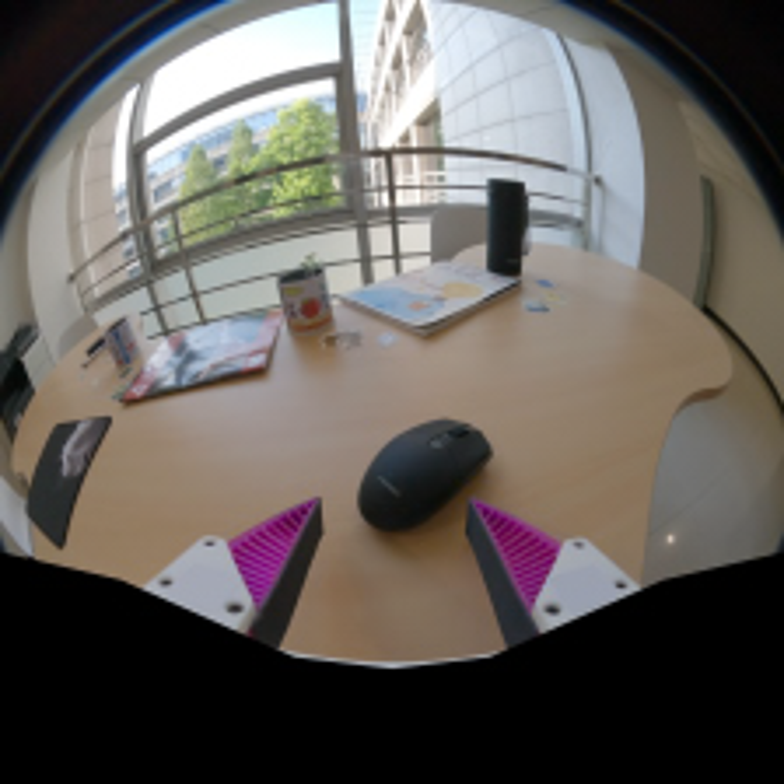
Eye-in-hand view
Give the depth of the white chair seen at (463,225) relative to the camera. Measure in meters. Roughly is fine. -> 1.20 meters.
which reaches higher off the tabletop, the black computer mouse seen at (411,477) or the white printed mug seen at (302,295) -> The white printed mug.
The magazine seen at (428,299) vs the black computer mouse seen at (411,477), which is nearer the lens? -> The black computer mouse.
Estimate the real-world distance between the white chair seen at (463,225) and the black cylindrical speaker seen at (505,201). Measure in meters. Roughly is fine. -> 0.80 meters.
